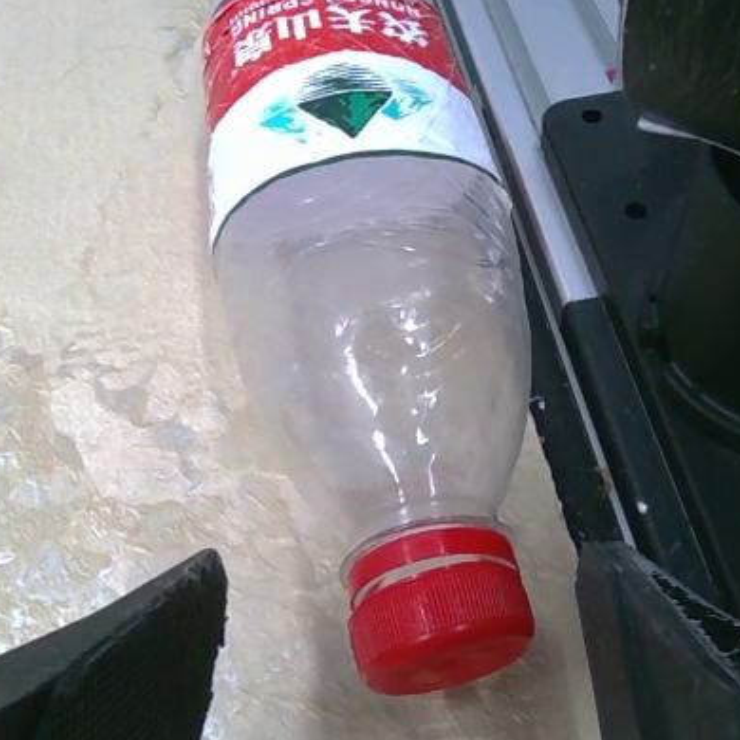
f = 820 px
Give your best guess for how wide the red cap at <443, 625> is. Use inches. 1.2
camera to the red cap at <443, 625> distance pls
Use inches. 5.2
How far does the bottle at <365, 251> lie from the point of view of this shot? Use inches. 6.5
